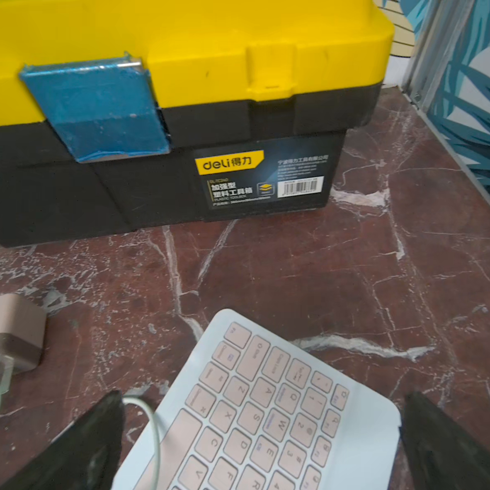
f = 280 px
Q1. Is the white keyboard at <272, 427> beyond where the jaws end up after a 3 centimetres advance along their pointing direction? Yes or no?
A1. yes

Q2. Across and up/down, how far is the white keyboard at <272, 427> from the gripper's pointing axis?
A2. 0.7 centimetres to the right / 9.8 centimetres down

